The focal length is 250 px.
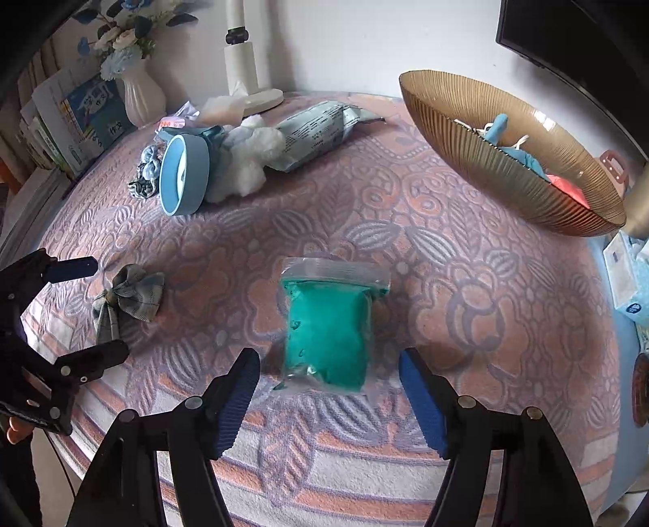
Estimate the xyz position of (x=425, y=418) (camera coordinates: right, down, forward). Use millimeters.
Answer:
(35, 47, 77)

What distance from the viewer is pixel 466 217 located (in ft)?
0.549

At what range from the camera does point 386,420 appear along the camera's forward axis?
108mm

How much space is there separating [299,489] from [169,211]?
0.215 m

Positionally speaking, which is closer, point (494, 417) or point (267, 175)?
point (494, 417)

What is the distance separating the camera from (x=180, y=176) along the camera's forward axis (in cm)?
17.4

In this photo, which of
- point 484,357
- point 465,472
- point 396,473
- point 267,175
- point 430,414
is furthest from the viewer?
point 267,175

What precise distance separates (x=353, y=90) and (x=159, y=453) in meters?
0.518

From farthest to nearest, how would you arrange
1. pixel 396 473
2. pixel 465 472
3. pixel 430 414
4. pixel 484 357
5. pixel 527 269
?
pixel 527 269 > pixel 484 357 > pixel 396 473 > pixel 430 414 > pixel 465 472

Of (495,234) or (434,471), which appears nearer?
(434,471)

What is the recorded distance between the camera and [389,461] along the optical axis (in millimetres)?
97

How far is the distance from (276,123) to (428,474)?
348mm

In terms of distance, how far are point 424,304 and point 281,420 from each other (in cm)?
10.1

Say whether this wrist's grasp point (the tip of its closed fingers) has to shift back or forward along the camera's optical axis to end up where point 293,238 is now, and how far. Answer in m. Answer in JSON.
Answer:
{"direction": "forward", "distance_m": 0.035}

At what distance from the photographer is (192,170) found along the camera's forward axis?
14.3 cm

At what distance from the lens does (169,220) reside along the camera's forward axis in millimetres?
182

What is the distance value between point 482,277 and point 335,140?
17.7 centimetres

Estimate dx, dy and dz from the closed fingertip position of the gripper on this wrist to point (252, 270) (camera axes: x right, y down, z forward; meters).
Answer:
(-0.048, -0.047, 0.024)

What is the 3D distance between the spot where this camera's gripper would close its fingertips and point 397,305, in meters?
0.048

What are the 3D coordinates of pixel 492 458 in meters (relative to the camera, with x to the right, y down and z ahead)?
(0.090, 0.094, 0.090)

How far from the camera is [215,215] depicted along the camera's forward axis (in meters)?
0.179

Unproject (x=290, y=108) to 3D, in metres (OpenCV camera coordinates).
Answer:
(-0.050, -0.243, 0.274)

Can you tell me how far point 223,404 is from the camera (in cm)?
7.2

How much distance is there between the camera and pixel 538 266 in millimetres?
146

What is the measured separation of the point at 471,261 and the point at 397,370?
9.1 cm

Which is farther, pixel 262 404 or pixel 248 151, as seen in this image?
pixel 248 151

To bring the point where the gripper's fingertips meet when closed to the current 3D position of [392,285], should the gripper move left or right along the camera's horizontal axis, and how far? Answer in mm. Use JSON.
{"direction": "right", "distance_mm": 37}
